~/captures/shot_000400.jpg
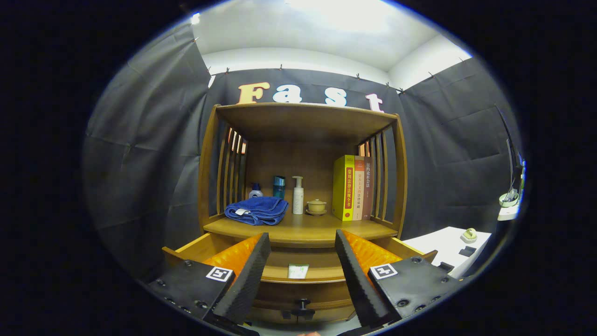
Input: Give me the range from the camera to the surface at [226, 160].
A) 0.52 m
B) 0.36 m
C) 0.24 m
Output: A
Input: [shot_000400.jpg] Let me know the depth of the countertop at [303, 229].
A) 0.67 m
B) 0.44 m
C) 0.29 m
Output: B
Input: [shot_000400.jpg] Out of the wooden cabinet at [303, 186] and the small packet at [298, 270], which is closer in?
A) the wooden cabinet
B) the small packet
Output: B
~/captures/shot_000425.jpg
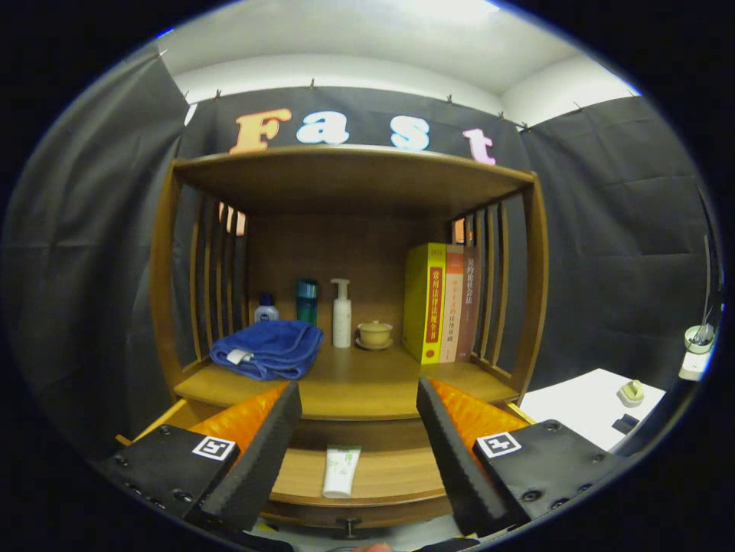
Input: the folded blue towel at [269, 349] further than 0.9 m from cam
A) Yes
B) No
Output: B
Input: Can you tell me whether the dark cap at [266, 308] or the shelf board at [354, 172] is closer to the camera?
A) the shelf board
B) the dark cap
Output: A
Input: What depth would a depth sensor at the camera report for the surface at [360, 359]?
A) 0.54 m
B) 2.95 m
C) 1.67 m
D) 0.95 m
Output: A
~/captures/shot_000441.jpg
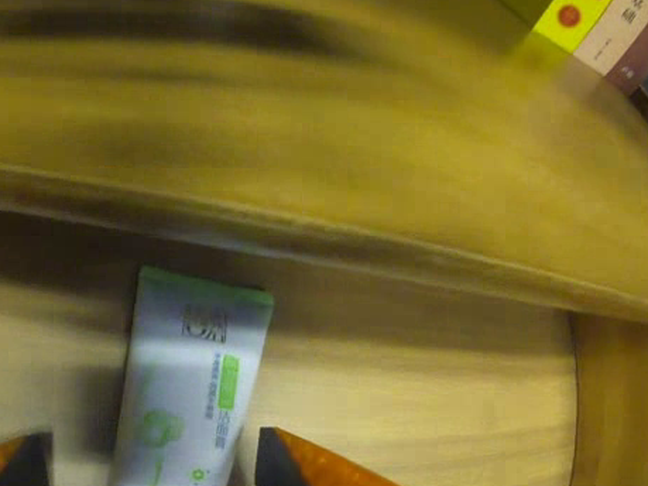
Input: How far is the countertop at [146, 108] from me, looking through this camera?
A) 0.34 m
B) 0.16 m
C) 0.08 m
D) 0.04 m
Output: C
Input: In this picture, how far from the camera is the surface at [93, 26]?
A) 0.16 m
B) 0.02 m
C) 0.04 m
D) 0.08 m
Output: D
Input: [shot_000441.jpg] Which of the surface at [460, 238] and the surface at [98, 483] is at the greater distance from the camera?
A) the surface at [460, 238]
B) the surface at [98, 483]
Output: B
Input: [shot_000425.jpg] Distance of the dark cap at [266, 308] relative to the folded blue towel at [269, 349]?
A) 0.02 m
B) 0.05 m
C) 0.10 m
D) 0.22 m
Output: D
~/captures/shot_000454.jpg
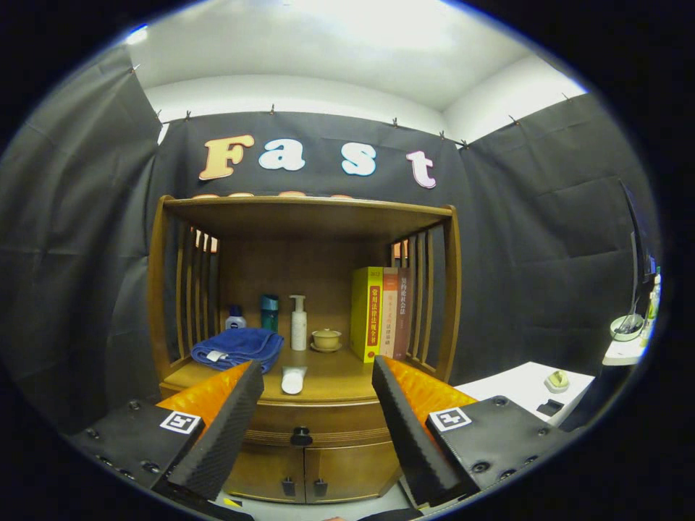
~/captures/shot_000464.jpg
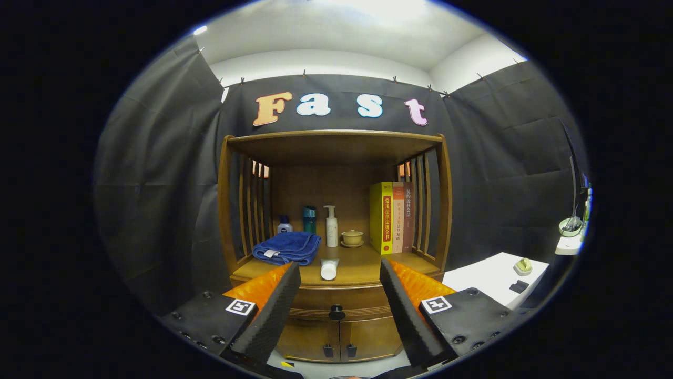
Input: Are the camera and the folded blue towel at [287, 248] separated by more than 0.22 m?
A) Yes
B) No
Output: A
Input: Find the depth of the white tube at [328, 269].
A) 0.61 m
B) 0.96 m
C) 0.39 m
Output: C
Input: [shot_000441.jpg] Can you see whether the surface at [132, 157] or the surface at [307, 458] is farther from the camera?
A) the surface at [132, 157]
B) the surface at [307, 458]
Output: B
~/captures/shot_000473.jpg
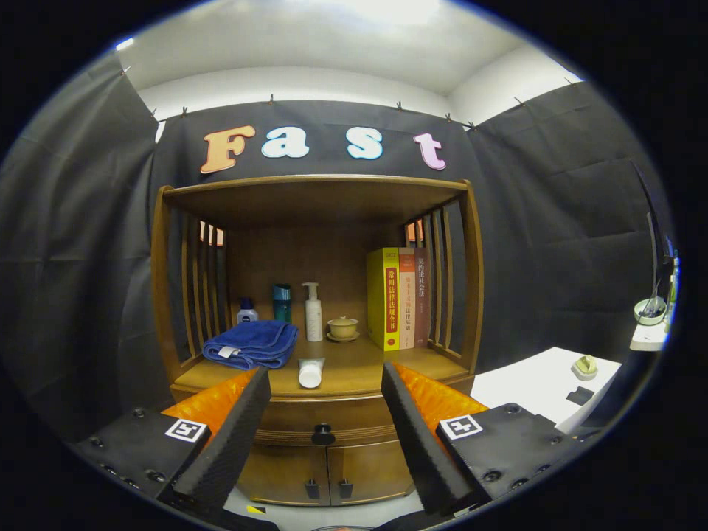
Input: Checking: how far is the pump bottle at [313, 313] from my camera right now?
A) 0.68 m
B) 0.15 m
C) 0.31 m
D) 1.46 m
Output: A
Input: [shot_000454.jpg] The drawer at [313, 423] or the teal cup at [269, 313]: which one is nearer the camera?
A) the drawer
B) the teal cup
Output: A
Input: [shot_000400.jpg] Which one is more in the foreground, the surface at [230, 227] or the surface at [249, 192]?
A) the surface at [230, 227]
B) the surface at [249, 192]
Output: A
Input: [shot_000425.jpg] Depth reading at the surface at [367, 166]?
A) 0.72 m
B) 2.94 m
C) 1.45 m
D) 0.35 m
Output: D
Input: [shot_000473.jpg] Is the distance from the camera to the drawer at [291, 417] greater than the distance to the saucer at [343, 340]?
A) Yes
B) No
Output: B
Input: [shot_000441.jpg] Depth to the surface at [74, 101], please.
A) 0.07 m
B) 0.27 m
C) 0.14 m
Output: A
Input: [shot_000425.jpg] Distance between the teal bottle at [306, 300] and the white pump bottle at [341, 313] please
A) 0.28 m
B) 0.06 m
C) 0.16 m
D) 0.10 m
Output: D
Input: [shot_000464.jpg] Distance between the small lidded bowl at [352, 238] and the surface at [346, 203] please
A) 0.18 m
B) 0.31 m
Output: A
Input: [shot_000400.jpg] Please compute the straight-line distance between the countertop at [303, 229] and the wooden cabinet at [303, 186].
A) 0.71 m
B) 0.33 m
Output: B
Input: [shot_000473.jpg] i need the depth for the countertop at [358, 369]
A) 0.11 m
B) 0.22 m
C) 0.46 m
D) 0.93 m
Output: C
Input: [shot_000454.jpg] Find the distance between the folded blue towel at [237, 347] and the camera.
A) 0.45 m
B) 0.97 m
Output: A
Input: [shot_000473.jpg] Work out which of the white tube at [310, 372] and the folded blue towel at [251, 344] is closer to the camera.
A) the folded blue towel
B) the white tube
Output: B
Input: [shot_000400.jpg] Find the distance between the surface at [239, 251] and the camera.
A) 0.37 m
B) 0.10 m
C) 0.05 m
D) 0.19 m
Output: B
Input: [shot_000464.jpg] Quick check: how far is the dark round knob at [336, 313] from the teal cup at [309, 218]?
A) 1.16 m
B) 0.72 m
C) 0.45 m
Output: C
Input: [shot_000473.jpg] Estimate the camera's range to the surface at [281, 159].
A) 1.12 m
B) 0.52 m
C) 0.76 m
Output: A
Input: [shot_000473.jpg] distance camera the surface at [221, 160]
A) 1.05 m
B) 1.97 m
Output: A
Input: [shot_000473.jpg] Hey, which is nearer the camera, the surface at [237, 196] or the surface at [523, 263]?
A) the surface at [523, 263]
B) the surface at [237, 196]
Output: B
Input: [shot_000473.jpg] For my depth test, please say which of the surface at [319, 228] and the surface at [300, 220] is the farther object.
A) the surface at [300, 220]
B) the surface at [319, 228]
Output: B
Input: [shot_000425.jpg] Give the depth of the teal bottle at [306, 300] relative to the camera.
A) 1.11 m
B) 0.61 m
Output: B
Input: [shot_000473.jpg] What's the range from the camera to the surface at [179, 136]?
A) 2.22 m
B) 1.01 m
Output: B
